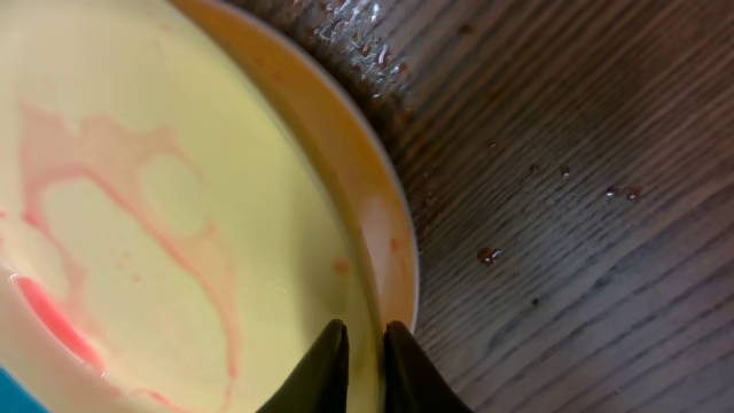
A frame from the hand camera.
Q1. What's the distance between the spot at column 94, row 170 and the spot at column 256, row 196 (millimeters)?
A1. They're about 62 mm apart.

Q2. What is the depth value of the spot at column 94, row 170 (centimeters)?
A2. Roughly 13.0 cm from the viewpoint.

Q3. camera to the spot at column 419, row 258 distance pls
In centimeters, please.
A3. Estimated at 14.1 cm.

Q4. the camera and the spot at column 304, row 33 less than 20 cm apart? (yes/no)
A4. yes

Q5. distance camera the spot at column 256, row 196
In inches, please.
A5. Roughly 4.7 in.

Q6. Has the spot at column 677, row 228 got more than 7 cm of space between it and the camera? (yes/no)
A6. yes

